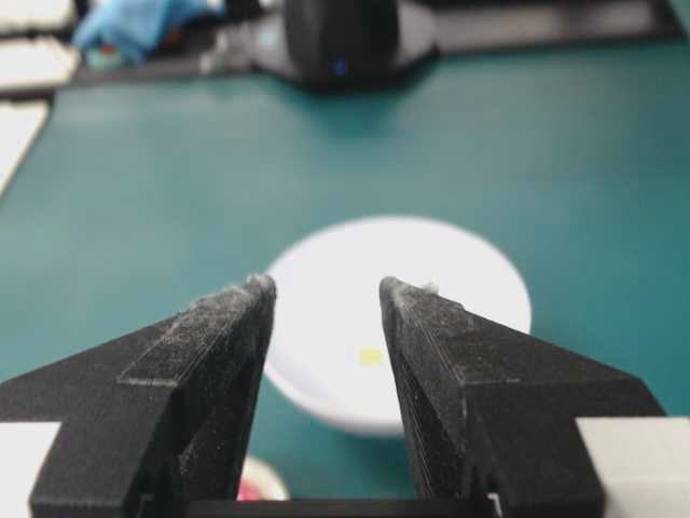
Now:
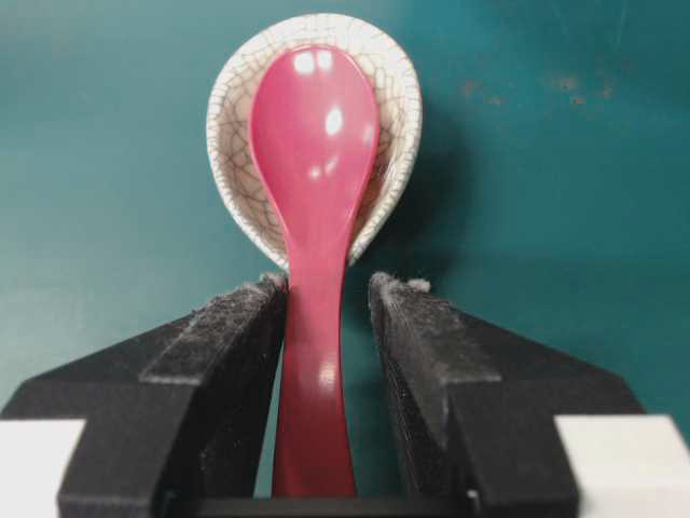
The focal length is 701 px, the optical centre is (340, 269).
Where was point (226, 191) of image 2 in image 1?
out of view
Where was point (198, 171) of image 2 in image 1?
out of view
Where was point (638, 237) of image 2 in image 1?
out of view
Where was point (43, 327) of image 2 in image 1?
out of view
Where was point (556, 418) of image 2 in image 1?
on the gripper
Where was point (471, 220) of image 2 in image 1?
out of view
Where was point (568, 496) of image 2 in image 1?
on the gripper
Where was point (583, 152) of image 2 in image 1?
out of view
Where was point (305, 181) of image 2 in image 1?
out of view
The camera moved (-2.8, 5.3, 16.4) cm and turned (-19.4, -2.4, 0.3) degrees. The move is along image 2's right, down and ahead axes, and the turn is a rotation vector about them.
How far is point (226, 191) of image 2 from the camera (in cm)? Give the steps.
In image 1: out of view, so can't triangulate
Depth: about 19.2 cm
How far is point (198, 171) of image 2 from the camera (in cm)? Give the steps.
In image 1: out of view, so can't triangulate
Depth: about 23.0 cm
